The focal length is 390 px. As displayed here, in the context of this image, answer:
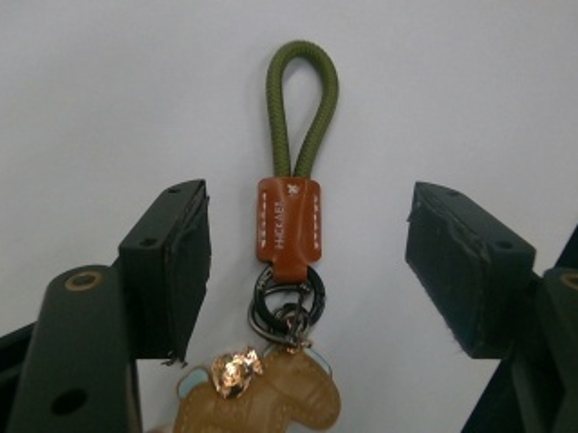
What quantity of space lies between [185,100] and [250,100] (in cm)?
2.8

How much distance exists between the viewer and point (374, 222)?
0.170m

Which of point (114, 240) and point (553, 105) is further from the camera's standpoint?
point (553, 105)

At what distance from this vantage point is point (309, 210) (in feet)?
0.513

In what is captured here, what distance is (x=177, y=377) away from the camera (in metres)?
0.145

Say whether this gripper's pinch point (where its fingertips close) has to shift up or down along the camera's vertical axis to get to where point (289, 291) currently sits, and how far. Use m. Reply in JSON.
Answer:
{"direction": "down", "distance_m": 0.034}

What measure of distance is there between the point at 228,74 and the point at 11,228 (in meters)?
0.105

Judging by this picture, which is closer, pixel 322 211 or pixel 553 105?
pixel 322 211

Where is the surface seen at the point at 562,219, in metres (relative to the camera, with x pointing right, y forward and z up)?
(0.130, 0.186, -0.001)

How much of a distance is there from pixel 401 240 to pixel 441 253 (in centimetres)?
7.8

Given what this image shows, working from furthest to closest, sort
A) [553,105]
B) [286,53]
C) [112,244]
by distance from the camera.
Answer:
[553,105]
[286,53]
[112,244]

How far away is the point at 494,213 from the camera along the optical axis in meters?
0.181

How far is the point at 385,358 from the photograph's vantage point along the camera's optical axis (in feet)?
0.523

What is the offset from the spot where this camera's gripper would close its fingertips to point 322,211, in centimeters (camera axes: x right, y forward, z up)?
(1.0, 5.9, -0.3)

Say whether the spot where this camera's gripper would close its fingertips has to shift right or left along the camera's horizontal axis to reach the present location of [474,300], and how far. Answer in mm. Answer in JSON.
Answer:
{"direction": "right", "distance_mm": 34}

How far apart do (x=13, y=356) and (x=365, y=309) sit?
12.5cm

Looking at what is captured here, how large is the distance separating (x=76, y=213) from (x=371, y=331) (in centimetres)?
12.5

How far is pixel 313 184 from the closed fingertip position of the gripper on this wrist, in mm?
52

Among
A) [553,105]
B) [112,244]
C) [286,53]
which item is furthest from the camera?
[553,105]

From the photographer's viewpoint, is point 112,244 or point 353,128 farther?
point 353,128

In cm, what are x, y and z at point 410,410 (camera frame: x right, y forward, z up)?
(4.9, 15.7, -7.8)

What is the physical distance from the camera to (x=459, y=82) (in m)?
0.191

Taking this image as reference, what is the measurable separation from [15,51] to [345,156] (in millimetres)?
143

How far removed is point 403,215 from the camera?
0.173m

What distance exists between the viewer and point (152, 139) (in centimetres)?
16.0

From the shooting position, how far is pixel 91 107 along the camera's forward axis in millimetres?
158

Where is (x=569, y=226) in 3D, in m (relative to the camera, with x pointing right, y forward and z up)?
(0.133, 0.186, -0.005)
